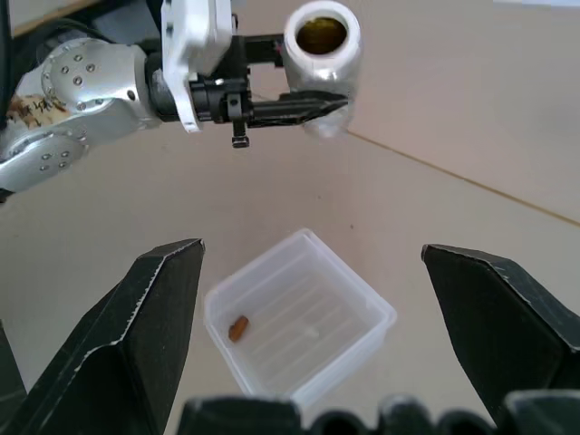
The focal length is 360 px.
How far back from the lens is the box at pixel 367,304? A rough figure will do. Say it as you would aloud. twenty-seven centimetres
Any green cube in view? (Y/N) N
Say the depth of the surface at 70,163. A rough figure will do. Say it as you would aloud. twenty-five centimetres
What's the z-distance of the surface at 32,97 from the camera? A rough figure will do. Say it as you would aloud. twenty-two centimetres
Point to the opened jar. 323,41
